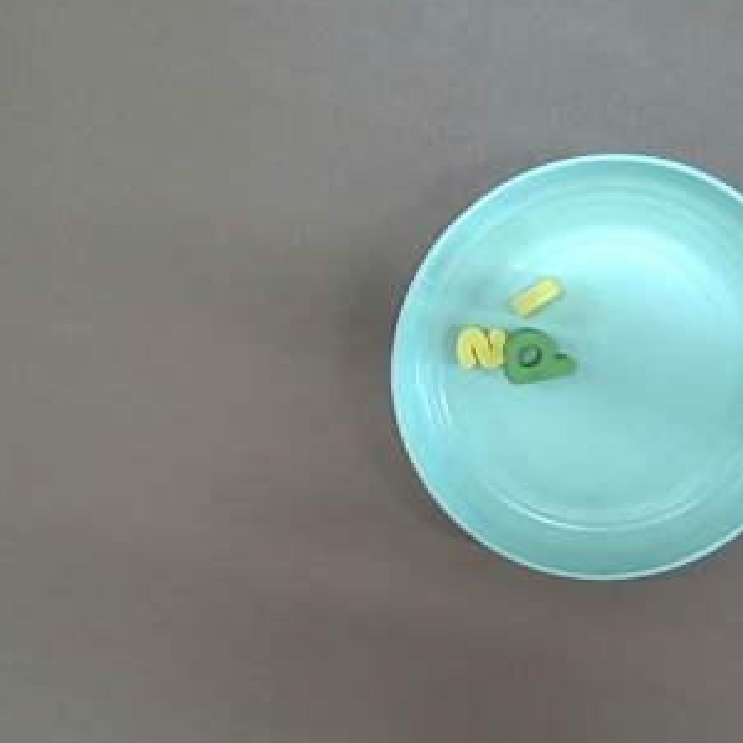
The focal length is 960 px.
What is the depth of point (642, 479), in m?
0.478
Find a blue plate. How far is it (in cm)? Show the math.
Pixel: (627, 466)
Opposite edges: (514, 179), (702, 553)
Span in pixels = sqrt((702 - 514)^2 + (553 - 179)^2) = 419 px
Actual span ≈ 19.7 cm
Distance from the camera = focal length * actual span / span in pixels = 960 * 19.7 / 419 = 45.1 cm
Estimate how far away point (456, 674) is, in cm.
53.0
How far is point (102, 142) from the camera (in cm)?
45.4
